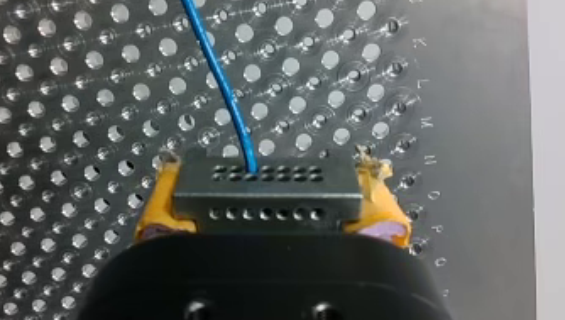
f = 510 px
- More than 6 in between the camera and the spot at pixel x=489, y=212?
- yes
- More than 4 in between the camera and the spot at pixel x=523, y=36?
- yes
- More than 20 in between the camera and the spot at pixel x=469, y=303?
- no
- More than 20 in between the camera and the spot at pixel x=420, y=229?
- no
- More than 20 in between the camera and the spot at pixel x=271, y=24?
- no
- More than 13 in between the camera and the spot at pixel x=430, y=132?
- no
